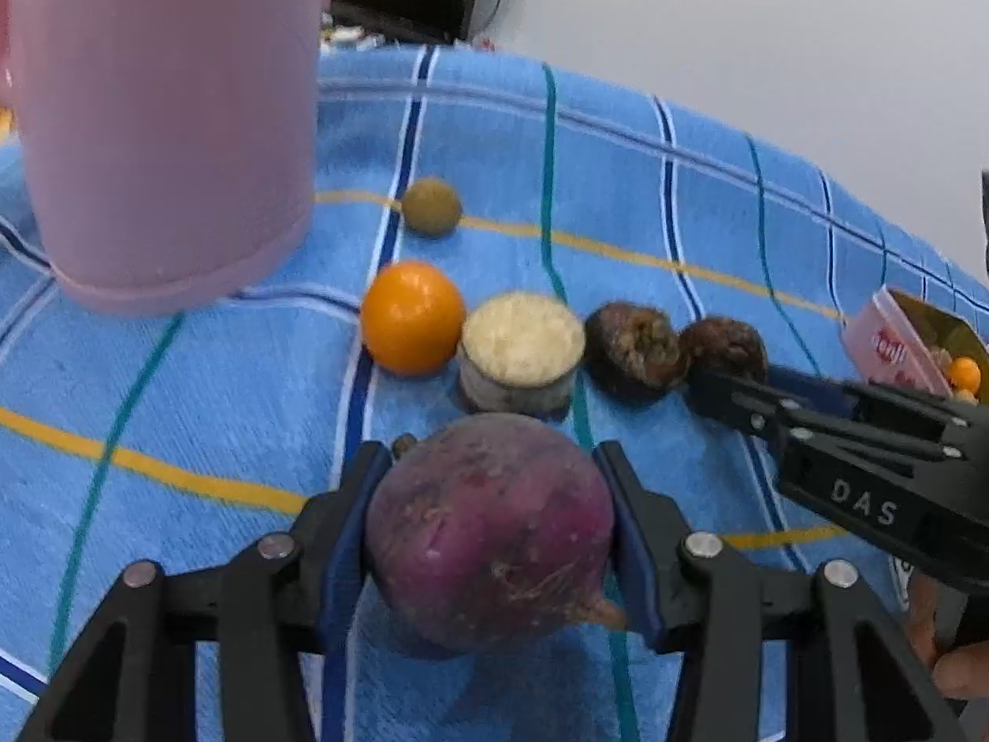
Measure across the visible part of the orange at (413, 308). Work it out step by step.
True size ~ 3.8 cm
Endpoints: (396, 374), (426, 263)
Size in the image = sqrt((426 - 396)**2 + (374 - 263)**2) = 115 px
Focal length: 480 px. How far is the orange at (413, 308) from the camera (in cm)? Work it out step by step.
Distance from the camera = focal length * true size / size in the image = 480 * 3.8 / 115 = 15.9 cm
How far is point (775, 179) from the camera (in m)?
0.29
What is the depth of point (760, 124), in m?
1.10
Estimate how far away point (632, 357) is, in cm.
16.6
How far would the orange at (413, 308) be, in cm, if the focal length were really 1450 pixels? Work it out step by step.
Distance from the camera = focal length * true size / size in the image = 1450 * 3.8 / 115 = 47.9 cm
